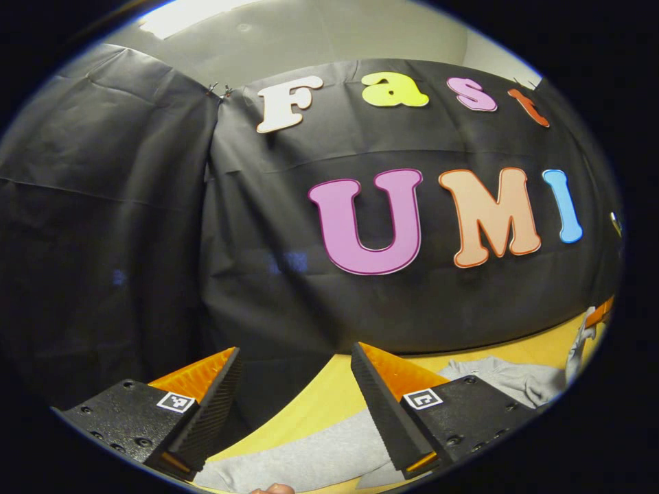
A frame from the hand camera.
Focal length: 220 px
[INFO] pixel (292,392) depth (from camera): 623 millimeters
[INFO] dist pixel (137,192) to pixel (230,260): 386 millimeters
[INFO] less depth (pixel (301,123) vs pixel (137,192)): pixel (137,192)
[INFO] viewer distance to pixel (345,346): 663 millimeters
